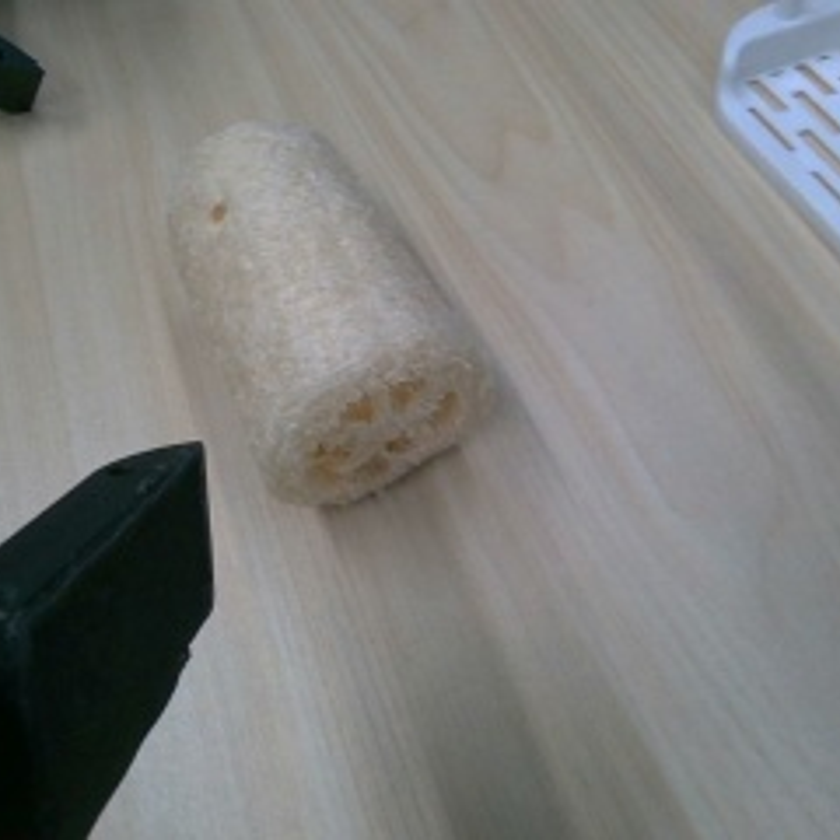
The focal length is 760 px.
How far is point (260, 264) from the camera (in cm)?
15.0
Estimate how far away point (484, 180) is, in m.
0.223
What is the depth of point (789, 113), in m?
0.231
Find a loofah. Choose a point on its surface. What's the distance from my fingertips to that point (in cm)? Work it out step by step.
Where the fingertips would meet: at (521, 464), depth ≈ 11.2 cm
Loofah: at (320, 313), depth ≈ 14.0 cm
Forward = object depth − fingertip depth = 14.0 − 11.2 = 2.8 cm
Right of the fingertips ≈ -3.5 cm
Down from the fingertips ≈ -2.6 cm
Total distance = √(forward² + right² + down²) = √(2.8² + (-3.5)² + (-2.6)²) = 5.2 cm
